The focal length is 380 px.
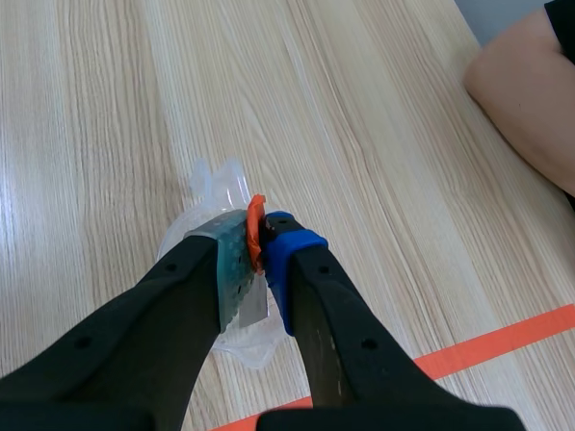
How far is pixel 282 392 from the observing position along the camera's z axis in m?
0.28

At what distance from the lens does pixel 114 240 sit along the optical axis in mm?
302

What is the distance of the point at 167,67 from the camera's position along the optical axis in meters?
0.37

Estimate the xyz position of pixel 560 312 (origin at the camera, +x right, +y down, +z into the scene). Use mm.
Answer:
(257, 91, 345)

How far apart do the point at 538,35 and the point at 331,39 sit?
20.6cm

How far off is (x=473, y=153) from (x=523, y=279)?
0.14 metres

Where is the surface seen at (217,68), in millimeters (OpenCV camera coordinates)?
(-71, -149, 383)

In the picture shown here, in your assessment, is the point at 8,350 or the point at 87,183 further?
the point at 87,183

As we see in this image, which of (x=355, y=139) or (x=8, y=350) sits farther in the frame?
(x=355, y=139)

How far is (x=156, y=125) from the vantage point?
0.35 meters

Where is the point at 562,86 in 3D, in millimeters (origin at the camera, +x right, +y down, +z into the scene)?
(257, -121, 341)

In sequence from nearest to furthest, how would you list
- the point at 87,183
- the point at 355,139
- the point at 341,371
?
1. the point at 341,371
2. the point at 87,183
3. the point at 355,139

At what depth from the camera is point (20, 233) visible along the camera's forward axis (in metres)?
0.29

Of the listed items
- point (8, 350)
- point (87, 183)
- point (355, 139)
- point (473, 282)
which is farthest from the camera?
point (355, 139)

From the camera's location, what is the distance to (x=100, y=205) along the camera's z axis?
0.31 meters

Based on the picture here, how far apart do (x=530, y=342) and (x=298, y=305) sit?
327 millimetres

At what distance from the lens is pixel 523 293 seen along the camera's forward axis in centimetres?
34.5

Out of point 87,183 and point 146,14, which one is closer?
point 87,183

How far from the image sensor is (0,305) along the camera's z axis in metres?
0.27

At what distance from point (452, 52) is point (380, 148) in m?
0.18

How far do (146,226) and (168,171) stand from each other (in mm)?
53

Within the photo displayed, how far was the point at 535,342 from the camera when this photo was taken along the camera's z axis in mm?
328

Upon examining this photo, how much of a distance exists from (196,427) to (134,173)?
20.7 cm
